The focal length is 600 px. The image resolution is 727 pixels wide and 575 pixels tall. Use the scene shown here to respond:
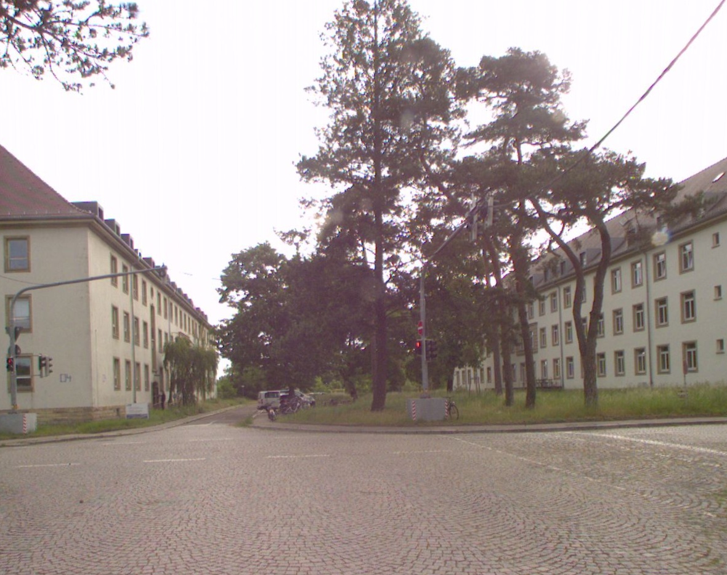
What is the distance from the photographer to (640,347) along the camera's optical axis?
50.4 meters

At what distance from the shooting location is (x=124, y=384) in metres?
40.2

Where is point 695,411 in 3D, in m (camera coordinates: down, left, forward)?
(4.87, -12.73, 24.13)

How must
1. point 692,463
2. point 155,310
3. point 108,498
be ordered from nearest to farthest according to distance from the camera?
point 108,498 → point 692,463 → point 155,310

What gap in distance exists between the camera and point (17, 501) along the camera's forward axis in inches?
324

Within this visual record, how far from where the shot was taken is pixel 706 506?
7678 millimetres

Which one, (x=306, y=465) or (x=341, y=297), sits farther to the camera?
(x=341, y=297)

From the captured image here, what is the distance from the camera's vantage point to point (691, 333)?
146 ft

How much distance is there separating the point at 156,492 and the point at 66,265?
29.5 metres

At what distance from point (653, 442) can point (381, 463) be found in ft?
25.2

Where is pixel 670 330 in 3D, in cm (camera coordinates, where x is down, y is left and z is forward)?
(343, -2243, 4687)

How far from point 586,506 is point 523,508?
796 mm

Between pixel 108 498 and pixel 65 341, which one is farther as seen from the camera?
pixel 65 341

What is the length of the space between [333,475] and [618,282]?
4968 cm

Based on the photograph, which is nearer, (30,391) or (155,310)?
(30,391)

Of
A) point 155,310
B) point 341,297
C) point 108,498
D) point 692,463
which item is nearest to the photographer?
point 108,498

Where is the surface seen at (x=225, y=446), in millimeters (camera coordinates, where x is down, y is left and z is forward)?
(4507, 4028, 16492)

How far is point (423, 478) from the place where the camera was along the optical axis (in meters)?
9.95

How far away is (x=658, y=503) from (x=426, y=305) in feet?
65.6

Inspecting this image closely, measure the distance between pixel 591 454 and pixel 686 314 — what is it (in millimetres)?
36707

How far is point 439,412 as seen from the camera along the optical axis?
24.1 m

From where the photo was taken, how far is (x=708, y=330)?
42978 mm

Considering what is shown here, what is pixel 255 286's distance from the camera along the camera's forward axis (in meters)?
45.3
